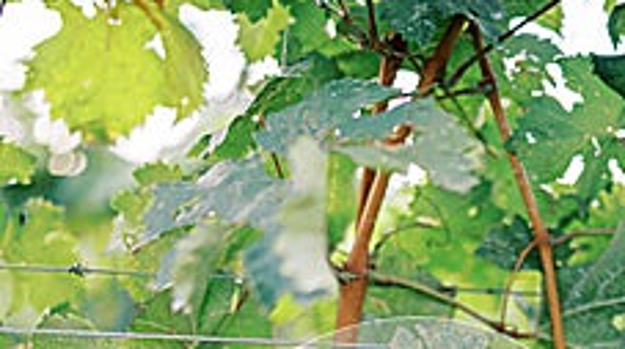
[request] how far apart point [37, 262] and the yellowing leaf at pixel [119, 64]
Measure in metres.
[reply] 0.14 m.
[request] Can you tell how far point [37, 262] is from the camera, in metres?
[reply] 1.53 m.
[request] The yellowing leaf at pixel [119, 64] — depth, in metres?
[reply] 1.50 m.
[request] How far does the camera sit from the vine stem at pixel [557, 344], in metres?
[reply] 1.39 m.
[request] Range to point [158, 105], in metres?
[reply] 1.53 m.
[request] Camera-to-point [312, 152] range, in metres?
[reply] 1.17 m.
